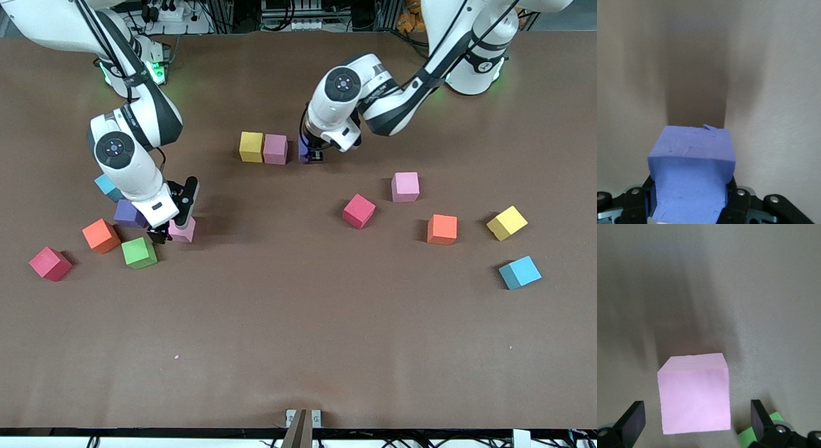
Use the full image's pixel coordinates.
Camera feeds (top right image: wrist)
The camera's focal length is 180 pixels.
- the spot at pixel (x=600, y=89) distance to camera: 22.1 cm.
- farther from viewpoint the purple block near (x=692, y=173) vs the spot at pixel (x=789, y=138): The spot at pixel (x=789, y=138).
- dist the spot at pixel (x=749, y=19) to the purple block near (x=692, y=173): 14.4 cm.
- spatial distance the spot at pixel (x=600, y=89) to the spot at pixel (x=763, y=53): 19.5 cm.
